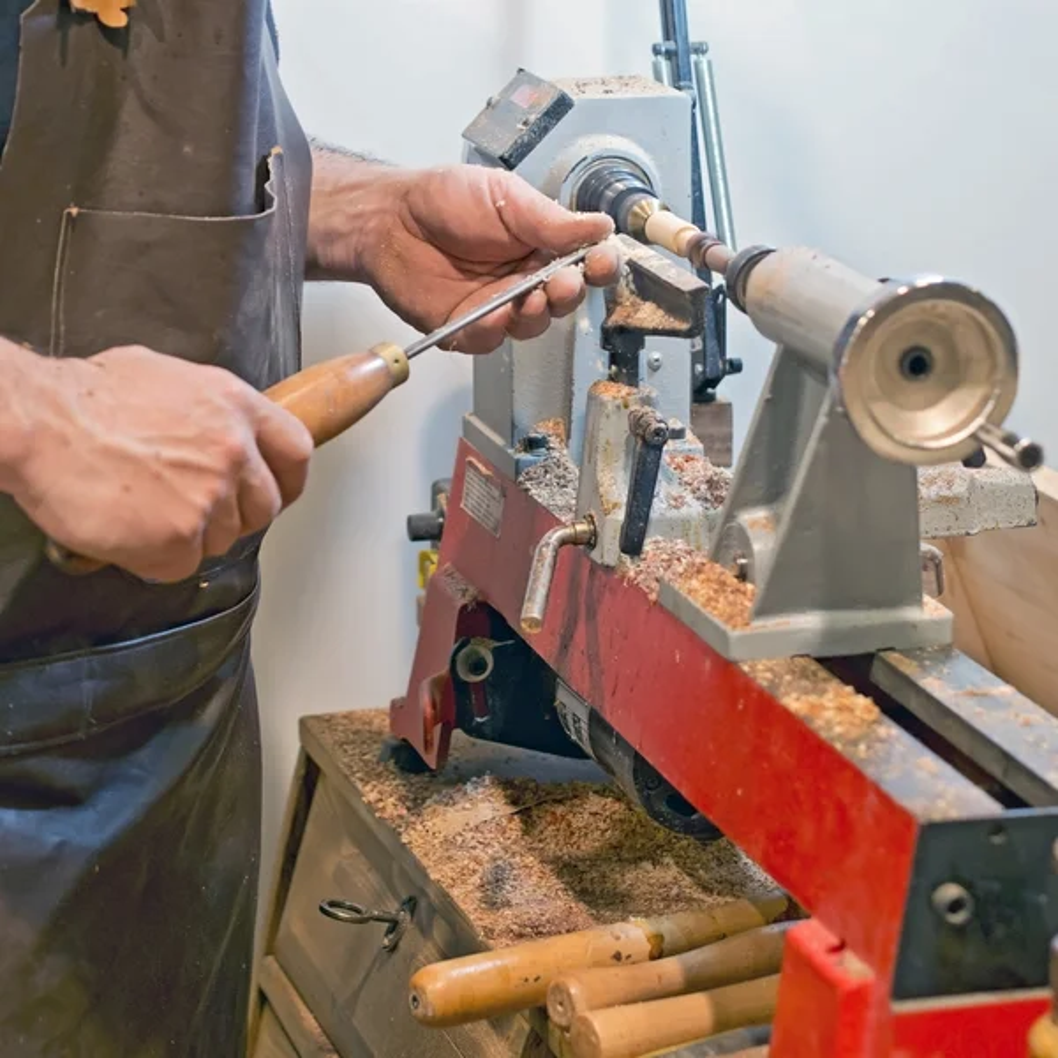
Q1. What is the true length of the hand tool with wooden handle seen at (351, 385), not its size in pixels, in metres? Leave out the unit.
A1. 0.355

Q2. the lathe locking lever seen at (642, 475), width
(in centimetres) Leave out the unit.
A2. 1.6

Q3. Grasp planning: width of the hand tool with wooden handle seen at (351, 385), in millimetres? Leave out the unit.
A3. 35

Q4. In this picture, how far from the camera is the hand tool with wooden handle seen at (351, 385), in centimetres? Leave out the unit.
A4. 138.6

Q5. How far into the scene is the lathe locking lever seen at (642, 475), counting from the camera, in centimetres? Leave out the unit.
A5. 147.7

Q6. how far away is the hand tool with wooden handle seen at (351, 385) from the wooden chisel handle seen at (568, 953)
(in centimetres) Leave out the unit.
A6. 38.8

